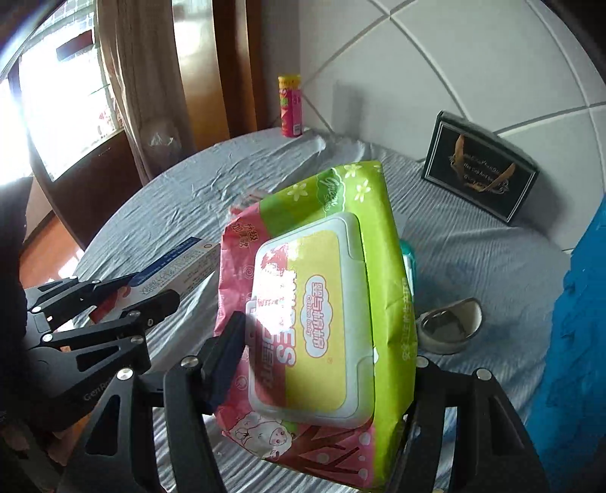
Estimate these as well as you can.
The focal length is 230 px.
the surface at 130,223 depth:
44.3 cm
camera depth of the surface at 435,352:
25.5 cm
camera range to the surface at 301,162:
56.3 cm
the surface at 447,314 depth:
29.2 cm
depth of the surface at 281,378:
9.2 cm
